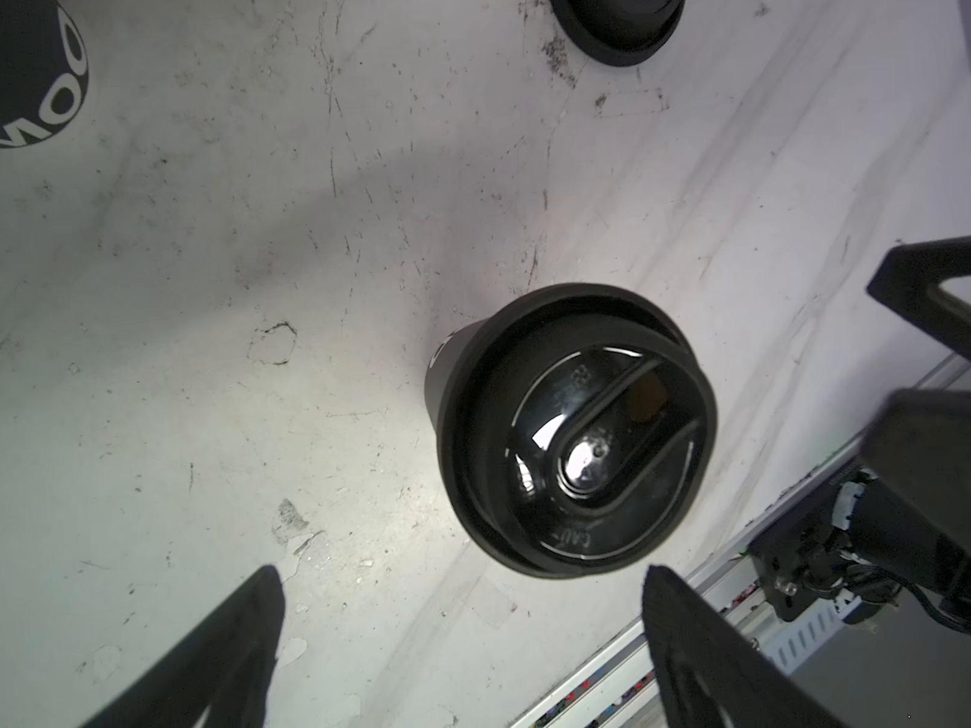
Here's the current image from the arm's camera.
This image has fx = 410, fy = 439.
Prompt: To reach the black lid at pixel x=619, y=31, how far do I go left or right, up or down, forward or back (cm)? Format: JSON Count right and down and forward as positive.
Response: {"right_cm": 8.7, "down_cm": -13.7, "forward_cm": 21.6}

